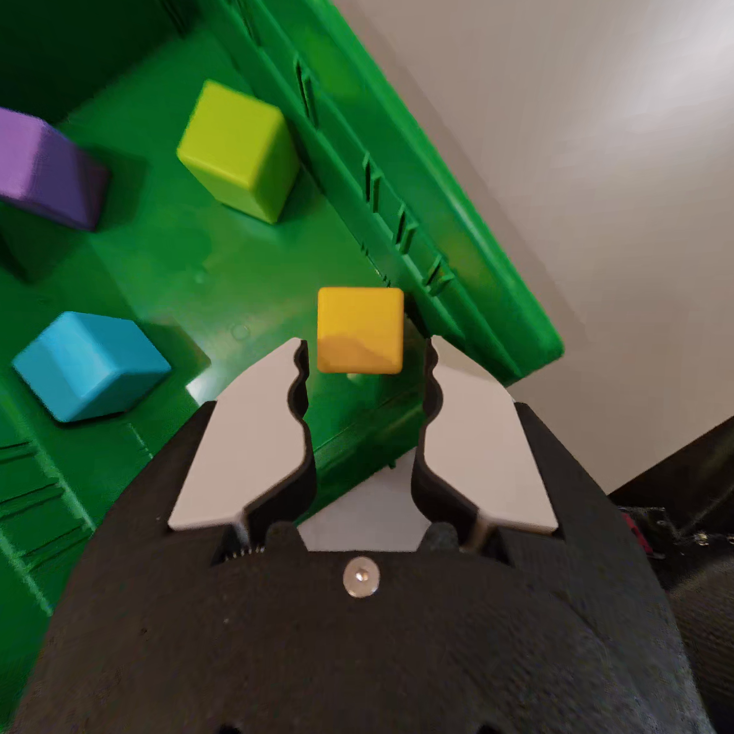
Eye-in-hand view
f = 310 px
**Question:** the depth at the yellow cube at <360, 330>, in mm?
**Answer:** Approx. 144 mm

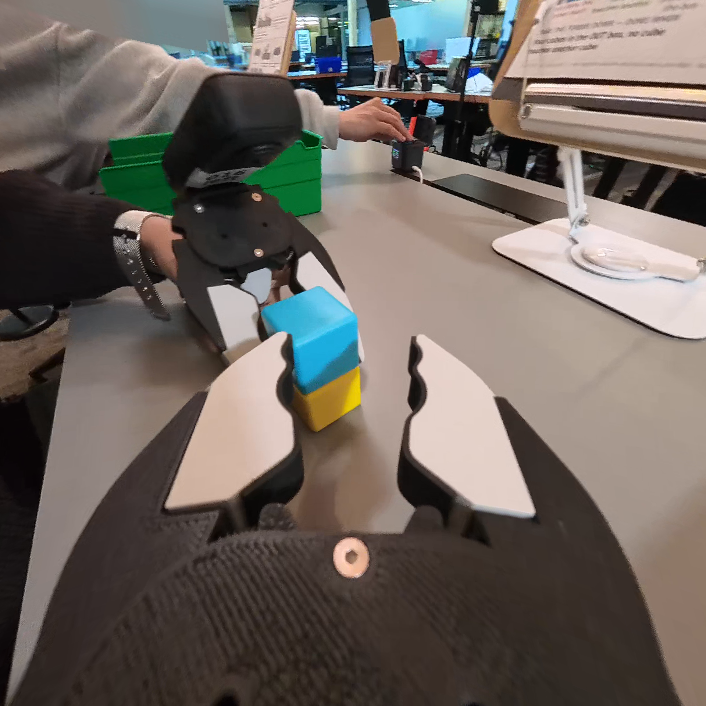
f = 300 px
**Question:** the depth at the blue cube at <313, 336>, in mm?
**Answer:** Approx. 152 mm

